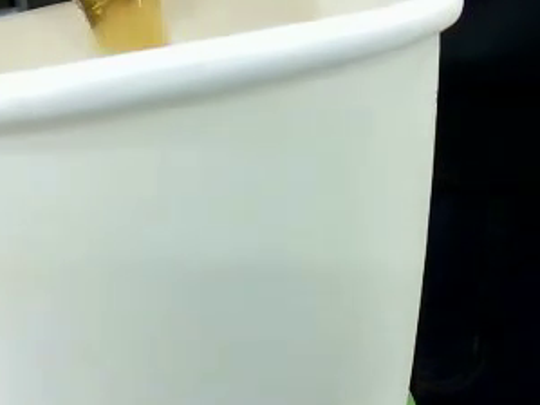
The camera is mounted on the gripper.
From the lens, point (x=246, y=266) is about 6 centimetres away.
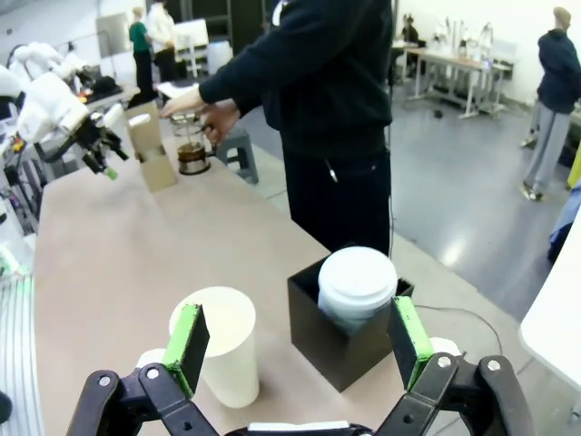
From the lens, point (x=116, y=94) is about 202 centimetres away.
